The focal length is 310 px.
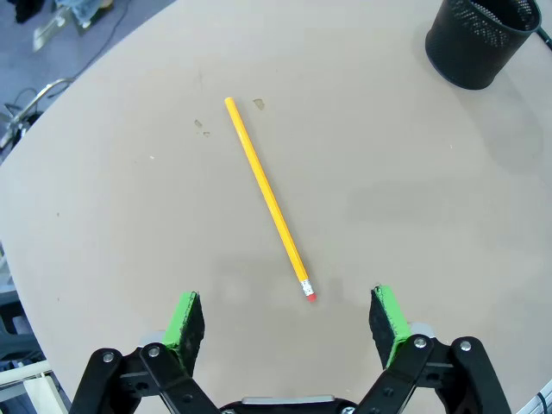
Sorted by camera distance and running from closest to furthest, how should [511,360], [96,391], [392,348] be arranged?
1. [96,391]
2. [392,348]
3. [511,360]

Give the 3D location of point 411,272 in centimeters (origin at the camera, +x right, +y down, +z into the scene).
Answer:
(10.7, 4.8, 22.7)

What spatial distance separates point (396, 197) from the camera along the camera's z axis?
0.24 meters

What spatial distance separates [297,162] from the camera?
250 millimetres

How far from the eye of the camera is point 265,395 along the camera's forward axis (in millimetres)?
233

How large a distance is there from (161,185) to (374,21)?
0.26m

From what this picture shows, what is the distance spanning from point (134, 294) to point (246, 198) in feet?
0.45

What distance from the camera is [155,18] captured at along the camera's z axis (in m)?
0.29

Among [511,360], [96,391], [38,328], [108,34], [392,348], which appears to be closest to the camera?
[96,391]

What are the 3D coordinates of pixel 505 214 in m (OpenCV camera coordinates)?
(0.198, 0.002, 0.219)

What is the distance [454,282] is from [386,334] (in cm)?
15.1

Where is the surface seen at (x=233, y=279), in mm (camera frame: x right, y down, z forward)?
(-34, 55, 247)

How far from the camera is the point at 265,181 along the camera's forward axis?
24.8cm

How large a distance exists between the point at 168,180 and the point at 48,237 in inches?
6.58

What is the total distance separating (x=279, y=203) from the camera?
0.815ft

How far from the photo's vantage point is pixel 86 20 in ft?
4.57

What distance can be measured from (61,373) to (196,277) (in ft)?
0.73

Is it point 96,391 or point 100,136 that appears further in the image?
point 100,136

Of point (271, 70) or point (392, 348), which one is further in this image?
point (271, 70)

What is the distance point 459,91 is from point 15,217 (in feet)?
1.67

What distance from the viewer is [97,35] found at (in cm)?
138.9

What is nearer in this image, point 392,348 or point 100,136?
point 392,348

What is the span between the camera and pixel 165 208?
26.3cm
